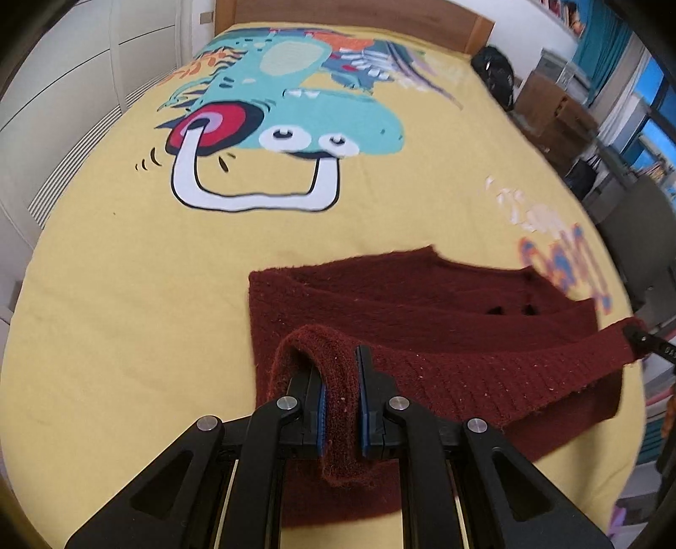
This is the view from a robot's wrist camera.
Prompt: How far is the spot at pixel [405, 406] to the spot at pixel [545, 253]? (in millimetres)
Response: About 444 mm.

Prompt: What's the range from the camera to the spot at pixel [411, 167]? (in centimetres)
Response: About 37.8 cm.

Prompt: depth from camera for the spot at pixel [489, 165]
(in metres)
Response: About 0.453 m.

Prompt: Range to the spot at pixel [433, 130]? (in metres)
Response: About 0.478 m.

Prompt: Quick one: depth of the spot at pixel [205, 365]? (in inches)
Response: About 7.8 in.

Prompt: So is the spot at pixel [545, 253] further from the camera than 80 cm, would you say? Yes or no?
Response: No.

